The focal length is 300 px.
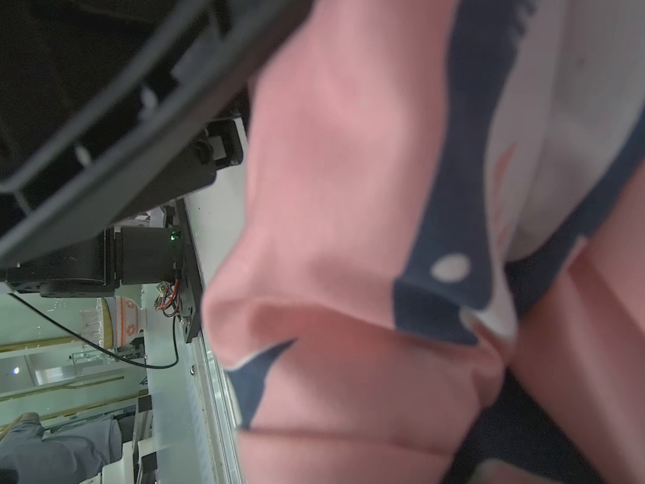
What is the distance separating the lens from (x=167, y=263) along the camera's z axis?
34.2 cm

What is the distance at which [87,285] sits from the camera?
30.1 centimetres

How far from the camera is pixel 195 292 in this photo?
298 mm

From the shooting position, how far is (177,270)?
0.337 meters

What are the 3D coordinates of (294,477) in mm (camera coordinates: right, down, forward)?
(-5, 40, 54)

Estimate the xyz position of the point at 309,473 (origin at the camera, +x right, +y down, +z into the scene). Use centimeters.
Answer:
(-0.3, 3.8, 5.4)

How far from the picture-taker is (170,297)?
0.349 m

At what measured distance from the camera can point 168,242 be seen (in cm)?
34.0

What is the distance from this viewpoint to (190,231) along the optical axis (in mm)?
326

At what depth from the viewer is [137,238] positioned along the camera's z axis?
33.6 cm

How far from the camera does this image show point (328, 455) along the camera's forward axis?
0.054 m
